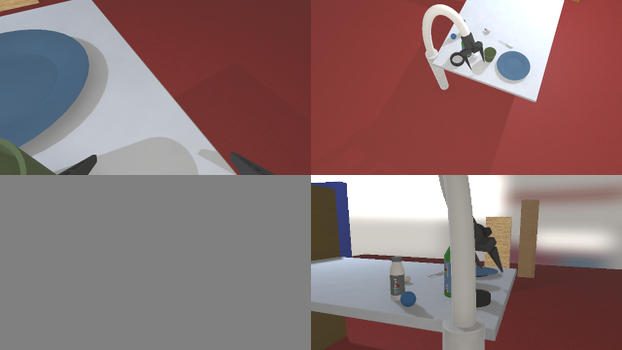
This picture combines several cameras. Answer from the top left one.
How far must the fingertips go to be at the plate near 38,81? about 22.7cm
